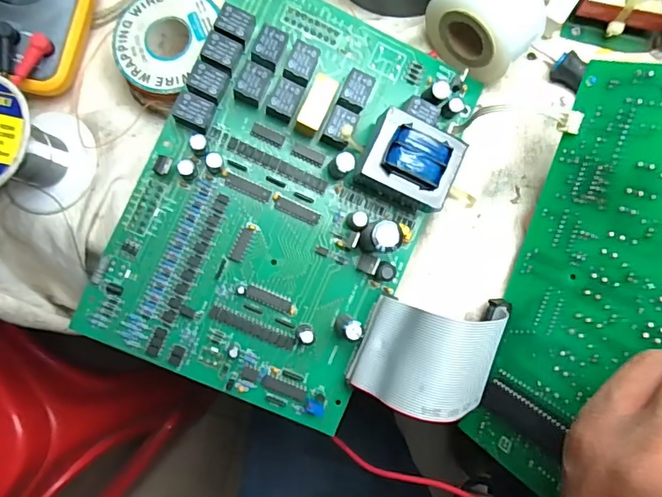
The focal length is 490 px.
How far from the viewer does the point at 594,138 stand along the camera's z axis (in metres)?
0.246

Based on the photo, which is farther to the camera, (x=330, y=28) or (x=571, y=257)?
(x=330, y=28)

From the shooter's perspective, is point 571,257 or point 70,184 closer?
point 571,257

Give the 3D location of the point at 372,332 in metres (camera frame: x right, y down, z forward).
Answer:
(0.023, 0.046, 0.271)

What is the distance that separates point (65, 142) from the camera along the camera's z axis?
30.4 cm

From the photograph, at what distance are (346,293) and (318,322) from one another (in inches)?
0.91

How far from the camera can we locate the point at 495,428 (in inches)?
11.32

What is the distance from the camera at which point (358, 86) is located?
0.892 feet

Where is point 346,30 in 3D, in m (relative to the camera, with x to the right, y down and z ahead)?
(0.009, -0.128, 0.286)

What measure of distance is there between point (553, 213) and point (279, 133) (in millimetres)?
154

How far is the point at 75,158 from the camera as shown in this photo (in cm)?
30.5

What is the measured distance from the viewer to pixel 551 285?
26.2 cm

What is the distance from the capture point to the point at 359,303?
0.290 metres

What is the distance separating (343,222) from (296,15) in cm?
12.3

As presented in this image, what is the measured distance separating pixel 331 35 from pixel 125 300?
19.2cm

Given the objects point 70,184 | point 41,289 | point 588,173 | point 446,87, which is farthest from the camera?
point 41,289

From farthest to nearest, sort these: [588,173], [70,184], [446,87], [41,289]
[41,289], [70,184], [446,87], [588,173]

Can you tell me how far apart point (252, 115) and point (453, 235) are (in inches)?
5.38

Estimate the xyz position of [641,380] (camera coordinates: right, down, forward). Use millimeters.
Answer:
(112, 47, 183)

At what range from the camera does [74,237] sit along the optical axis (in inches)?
12.11

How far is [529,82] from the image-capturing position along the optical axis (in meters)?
0.304

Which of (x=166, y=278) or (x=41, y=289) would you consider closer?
(x=166, y=278)

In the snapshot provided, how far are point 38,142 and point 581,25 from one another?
0.337m
